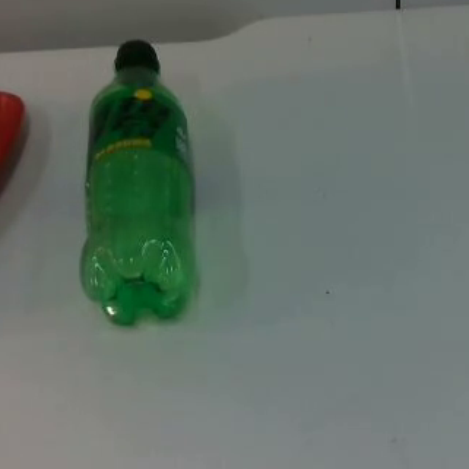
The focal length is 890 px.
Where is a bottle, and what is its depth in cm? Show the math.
Location: (138, 262)
Edges: (86, 183), (192, 183)
Apparent size = 192 - 86 = 106 px
Real size ≈ 6.1 cm
Depth = focal length · real size / apparent size = 890 · 6.1 / 106 = 51.2 cm
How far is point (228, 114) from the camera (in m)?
0.646
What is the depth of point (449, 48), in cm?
68.9
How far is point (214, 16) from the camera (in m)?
0.727
